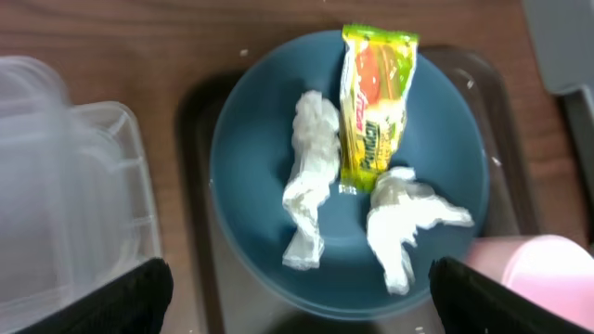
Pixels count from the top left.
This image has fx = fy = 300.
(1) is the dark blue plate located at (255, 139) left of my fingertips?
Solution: Yes.
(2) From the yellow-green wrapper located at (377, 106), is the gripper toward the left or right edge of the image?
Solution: Left.
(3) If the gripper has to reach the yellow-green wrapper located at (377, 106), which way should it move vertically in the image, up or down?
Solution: Up.
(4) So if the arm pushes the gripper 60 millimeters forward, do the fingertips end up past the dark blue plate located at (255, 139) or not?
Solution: No.
